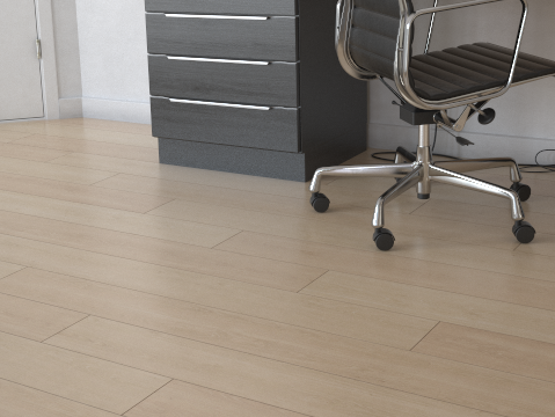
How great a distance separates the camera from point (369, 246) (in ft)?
9.63

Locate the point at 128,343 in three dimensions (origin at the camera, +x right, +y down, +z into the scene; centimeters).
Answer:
(-34, 31, 234)

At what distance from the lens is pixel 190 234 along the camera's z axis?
10.0 feet

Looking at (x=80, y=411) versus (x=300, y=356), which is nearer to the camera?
(x=80, y=411)

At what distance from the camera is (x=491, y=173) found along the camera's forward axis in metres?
3.63

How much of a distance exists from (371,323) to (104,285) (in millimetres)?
717

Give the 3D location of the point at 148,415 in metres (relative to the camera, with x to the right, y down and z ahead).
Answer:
(-0.25, 0.40, 2.02)

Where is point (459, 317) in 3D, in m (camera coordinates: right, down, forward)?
(0.42, 0.25, 2.45)

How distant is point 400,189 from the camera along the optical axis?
9.76 feet

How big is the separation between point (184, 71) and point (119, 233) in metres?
0.81

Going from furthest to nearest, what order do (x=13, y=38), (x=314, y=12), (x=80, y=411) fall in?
1. (x=13, y=38)
2. (x=314, y=12)
3. (x=80, y=411)

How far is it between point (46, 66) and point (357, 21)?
1.96m

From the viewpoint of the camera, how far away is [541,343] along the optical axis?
7.60ft

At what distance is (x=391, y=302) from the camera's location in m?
2.54

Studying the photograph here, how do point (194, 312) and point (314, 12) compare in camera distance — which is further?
point (314, 12)

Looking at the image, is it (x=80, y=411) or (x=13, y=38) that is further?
(x=13, y=38)

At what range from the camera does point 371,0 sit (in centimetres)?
300

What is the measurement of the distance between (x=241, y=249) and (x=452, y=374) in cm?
91

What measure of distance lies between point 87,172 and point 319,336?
65.9 inches

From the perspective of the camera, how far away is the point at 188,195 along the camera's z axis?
346cm

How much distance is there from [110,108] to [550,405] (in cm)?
298

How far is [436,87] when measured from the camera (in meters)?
2.89

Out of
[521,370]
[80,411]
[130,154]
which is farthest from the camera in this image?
[130,154]
